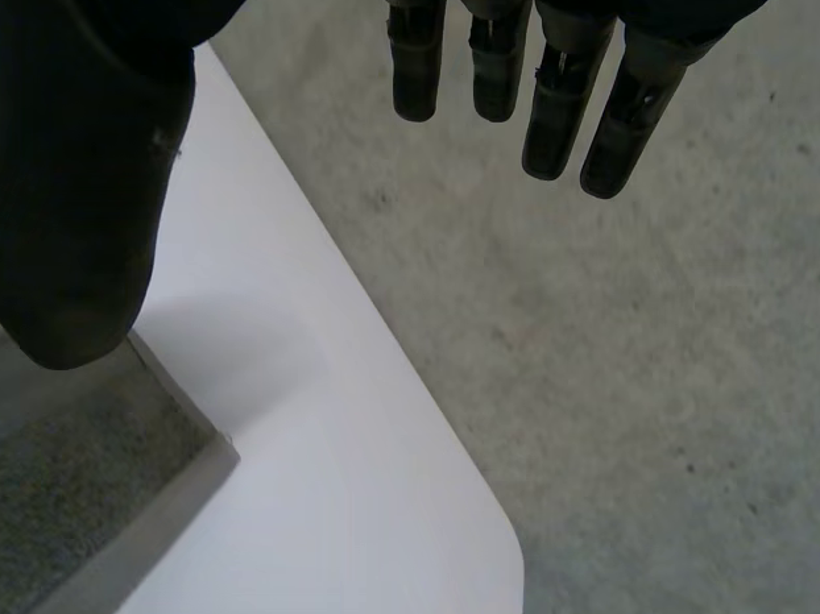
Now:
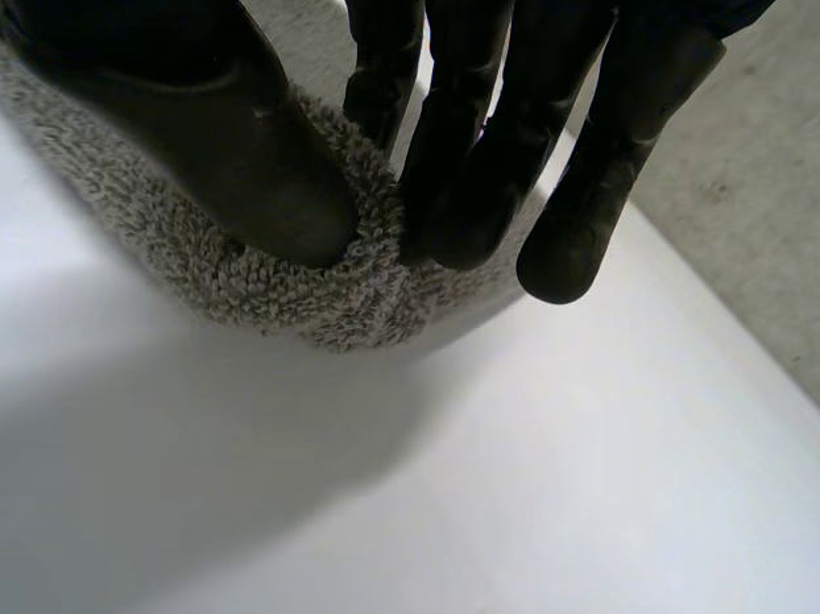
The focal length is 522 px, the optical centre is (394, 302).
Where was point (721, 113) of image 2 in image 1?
[387, 128]
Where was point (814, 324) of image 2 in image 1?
[440, 332]
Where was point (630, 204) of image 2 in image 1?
[303, 200]
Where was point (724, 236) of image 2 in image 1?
[381, 244]
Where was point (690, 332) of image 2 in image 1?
[301, 339]
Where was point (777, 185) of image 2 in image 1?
[423, 204]
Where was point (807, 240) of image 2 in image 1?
[441, 257]
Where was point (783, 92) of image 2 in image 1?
[433, 120]
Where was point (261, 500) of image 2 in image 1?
out of view
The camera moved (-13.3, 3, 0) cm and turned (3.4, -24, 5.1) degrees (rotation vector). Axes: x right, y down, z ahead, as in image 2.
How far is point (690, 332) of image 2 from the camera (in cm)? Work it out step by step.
Match in image 1: (301, 339)
Lens distortion: small
Without the rotation = (301, 339) rotated by (-3.4, 24, -5.1) degrees = (528, 370)
Shift in x = 528 − 690 = -162 px
Pixels from centre = 528 − 394 = 134 px
Depth = (focal length × move right − pixels from centre × move ahead) ÷ shift = (522 × (-13.3) − 134 × 0) ÷ (-162) = (-6942.6 − 0) ÷ (-162) = -6942.6 ÷ (-162) = 42.9 cm
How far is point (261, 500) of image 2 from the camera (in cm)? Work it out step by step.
Match in image 1: out of view, so can't triangulate
Estimated depth ≈ 13.1 cm
